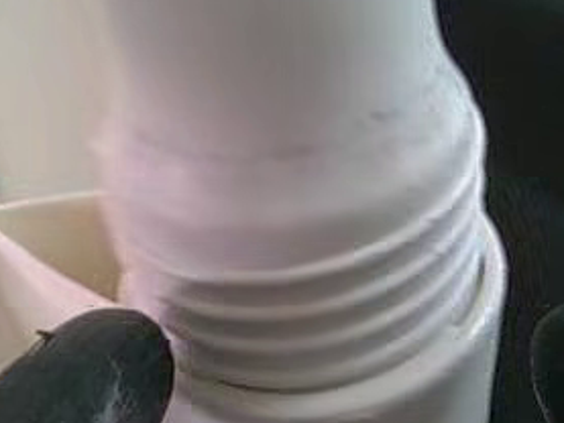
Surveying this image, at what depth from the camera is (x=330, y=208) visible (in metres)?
0.085

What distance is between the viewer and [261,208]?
0.085m

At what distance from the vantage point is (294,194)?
0.084m

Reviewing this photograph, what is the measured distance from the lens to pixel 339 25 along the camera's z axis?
78mm

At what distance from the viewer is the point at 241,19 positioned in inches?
3.00

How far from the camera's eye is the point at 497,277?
0.354ft

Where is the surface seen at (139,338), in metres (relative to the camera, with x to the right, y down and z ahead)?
(-0.015, 0.013, 0.086)

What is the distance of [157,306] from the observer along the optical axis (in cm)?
9.9

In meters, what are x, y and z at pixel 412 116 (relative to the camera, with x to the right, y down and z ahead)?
(0.014, -0.010, 0.087)

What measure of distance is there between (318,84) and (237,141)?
10 millimetres

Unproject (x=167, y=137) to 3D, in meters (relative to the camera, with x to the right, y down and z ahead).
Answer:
(-0.012, -0.008, 0.087)

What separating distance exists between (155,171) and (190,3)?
0.020m

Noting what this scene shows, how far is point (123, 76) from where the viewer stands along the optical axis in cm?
8.7

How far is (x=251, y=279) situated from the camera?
0.291 ft

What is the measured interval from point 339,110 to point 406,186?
0.011 m
